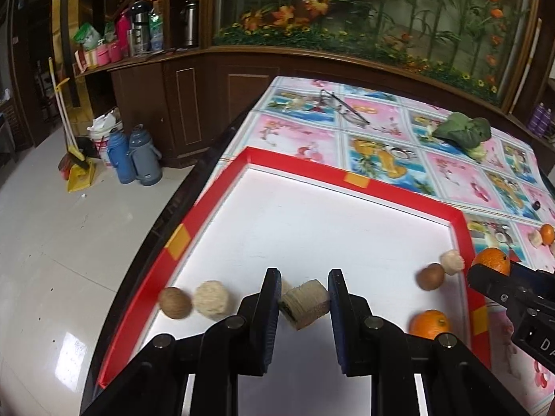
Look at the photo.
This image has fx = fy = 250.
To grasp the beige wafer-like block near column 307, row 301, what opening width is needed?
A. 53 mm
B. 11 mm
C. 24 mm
C.
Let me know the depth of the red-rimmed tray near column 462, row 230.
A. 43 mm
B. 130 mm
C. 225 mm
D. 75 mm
C.
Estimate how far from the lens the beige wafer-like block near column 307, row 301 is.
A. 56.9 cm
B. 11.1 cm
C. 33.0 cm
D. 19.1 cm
B.
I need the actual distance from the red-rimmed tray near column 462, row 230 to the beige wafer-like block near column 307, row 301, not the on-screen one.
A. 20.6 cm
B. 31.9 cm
A.
